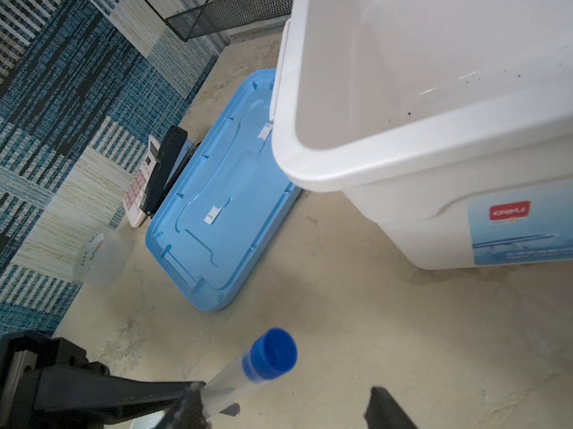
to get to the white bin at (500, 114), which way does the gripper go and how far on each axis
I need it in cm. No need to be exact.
6 cm to the right, 8 cm up and 3 cm forward
